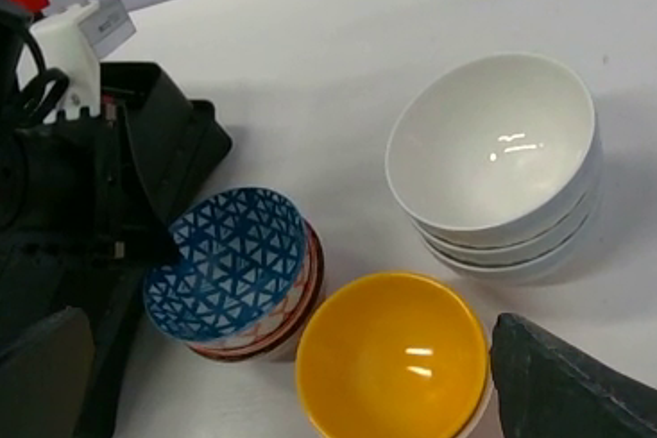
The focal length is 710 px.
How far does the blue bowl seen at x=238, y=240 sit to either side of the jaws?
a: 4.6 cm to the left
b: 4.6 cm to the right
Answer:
a
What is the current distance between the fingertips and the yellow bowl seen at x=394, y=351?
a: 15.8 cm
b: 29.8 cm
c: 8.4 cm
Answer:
b
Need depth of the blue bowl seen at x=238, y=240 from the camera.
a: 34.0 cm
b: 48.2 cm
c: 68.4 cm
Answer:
b
